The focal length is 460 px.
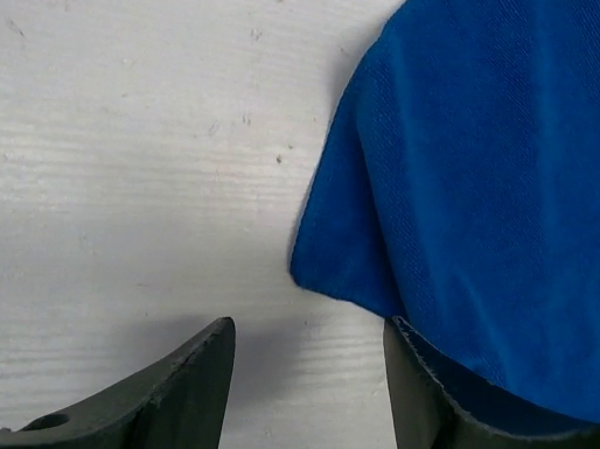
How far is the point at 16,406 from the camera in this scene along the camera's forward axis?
14.6 cm

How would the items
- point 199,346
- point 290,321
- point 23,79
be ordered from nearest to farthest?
1. point 199,346
2. point 23,79
3. point 290,321

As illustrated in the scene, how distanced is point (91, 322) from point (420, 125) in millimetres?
139

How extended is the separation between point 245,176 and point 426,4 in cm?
10.0

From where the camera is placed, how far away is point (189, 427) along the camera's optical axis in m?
0.097

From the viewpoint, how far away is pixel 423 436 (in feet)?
0.291

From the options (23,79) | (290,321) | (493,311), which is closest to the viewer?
(23,79)

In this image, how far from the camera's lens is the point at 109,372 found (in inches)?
6.05

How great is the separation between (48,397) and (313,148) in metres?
0.123

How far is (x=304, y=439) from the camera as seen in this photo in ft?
0.569

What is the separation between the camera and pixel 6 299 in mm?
146

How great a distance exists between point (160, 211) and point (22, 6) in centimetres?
7.2

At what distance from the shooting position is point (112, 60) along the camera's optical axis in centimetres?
15.4

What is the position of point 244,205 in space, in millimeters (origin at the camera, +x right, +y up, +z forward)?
(-20, 7, 166)

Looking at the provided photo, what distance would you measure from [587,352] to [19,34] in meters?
0.263

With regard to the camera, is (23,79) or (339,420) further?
(339,420)

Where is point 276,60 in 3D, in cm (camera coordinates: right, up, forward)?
(-0.8, 5.9, 16.9)

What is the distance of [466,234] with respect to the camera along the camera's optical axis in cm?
18.7

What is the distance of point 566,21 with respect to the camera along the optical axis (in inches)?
7.90

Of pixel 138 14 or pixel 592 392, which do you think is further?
pixel 592 392

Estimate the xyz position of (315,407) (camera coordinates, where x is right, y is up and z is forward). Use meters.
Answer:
(0.006, -0.072, 0.174)

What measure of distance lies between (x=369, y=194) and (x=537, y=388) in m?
0.123
